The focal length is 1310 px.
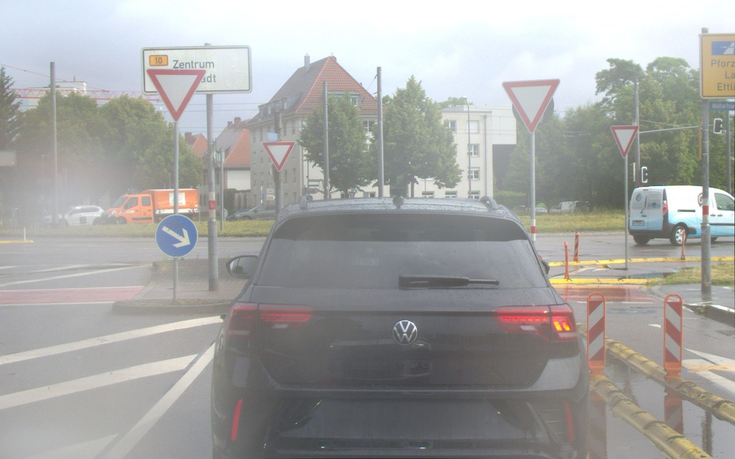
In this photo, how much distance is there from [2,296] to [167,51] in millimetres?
5283

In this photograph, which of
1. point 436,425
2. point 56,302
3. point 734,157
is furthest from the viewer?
point 56,302

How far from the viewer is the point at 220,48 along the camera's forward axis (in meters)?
22.3

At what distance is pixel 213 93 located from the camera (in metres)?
22.2

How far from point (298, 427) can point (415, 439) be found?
51 cm

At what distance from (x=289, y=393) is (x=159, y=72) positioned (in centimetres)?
1305

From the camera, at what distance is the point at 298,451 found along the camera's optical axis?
562 cm

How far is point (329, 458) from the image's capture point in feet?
18.5

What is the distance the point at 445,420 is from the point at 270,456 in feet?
2.52

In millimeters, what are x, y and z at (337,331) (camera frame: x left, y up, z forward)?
(120, -458, 5657)

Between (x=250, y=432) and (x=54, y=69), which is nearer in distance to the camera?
(x=250, y=432)

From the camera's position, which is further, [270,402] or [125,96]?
[125,96]

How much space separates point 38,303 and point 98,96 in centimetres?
363

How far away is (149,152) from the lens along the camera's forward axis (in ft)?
72.5

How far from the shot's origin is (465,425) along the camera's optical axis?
5587 mm

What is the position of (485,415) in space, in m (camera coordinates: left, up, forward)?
(-0.51, -0.81, 5.58)

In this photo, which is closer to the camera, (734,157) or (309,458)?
(309,458)

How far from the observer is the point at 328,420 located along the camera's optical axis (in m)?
5.71

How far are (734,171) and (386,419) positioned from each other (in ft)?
20.5

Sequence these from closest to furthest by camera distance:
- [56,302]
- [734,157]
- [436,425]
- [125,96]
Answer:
[436,425], [734,157], [56,302], [125,96]

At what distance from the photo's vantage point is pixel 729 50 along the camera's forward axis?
2220 centimetres

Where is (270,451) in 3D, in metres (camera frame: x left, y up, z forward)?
(0.41, -0.97, 5.67)

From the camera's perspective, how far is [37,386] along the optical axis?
1124cm
